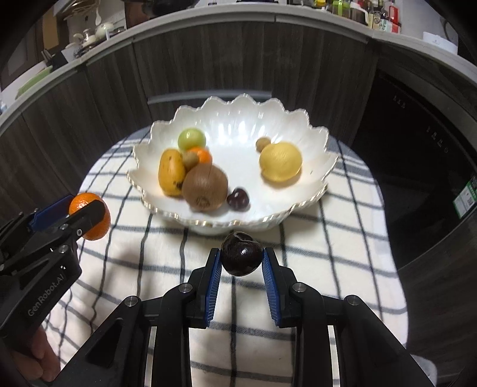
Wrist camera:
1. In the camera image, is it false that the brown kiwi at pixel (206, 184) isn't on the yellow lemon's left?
yes
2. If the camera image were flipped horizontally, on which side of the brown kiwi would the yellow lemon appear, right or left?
left
